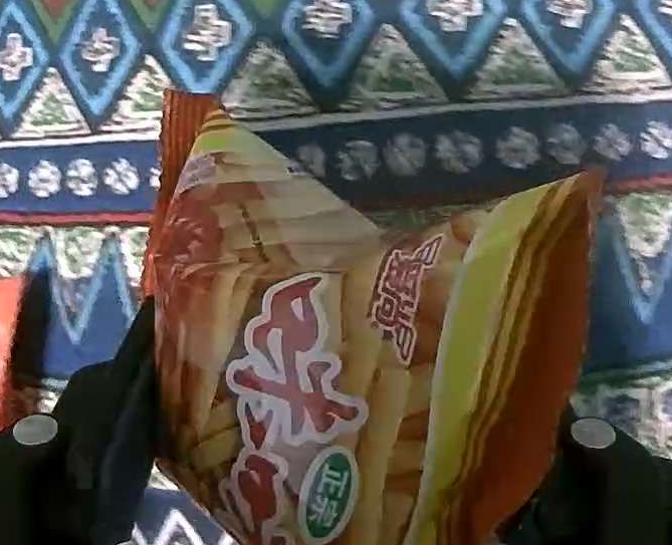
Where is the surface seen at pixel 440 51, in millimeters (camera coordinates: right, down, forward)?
(29, -60, 161)

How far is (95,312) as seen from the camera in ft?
0.58

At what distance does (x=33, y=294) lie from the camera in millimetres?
178

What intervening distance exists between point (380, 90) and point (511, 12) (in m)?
0.04

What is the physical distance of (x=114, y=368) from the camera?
9.5 cm

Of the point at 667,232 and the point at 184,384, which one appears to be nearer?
the point at 184,384

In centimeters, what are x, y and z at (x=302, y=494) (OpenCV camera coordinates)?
(-0.4, 3.2, 8.4)

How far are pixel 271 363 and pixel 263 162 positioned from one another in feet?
0.14

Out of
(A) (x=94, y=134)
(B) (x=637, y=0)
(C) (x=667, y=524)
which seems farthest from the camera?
(A) (x=94, y=134)

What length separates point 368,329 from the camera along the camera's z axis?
0.08 meters

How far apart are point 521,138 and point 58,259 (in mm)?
141

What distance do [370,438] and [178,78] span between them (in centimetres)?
13.2

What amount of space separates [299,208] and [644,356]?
4.31 inches

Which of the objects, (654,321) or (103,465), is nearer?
(103,465)

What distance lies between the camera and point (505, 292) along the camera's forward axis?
7.4 cm

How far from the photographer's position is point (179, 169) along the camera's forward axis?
0.380 feet

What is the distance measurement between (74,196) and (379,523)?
14.1cm

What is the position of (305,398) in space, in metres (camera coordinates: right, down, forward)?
(-0.004, 0.017, 0.084)

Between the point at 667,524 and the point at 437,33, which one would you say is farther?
the point at 437,33

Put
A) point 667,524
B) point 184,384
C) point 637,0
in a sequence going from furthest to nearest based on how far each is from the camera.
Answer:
point 637,0
point 184,384
point 667,524

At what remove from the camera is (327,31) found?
0.16m

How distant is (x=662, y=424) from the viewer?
15.3 cm

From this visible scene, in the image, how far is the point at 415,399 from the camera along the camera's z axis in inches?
3.04
